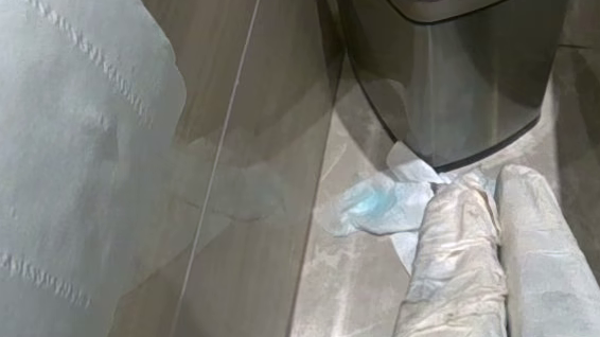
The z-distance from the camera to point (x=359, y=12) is 60.6 centimeters.
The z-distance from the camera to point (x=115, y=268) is 18.9 centimeters.
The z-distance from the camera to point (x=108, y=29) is 17.5 centimeters.
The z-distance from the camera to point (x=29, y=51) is 15.4 centimeters.
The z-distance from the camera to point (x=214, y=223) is 50.0 centimeters.
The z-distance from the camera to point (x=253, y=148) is 56.9 centimeters.
